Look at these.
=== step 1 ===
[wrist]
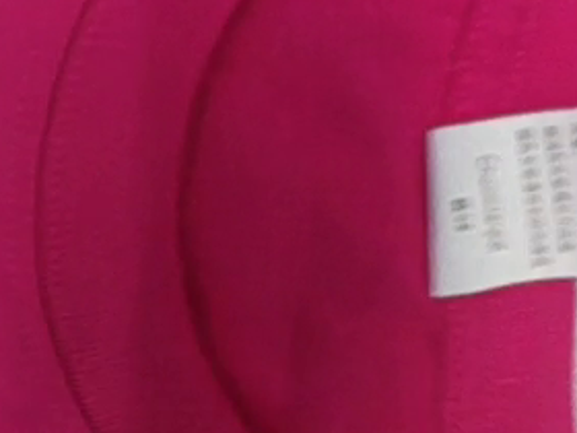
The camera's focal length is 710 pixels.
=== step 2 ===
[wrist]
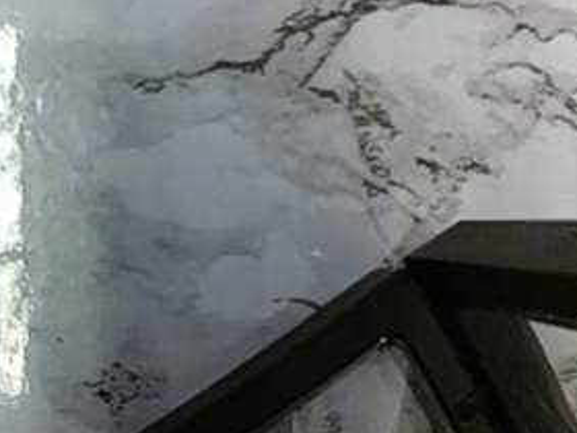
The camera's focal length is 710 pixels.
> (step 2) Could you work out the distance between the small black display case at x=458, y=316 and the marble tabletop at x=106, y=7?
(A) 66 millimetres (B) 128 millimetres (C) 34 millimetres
(A) 66 millimetres
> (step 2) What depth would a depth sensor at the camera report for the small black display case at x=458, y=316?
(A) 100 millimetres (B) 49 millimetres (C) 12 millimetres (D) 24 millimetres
(A) 100 millimetres
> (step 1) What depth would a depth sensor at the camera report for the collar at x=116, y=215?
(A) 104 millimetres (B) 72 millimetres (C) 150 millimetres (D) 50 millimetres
(A) 104 millimetres
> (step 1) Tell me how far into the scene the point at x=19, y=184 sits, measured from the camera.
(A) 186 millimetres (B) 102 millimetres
(B) 102 millimetres
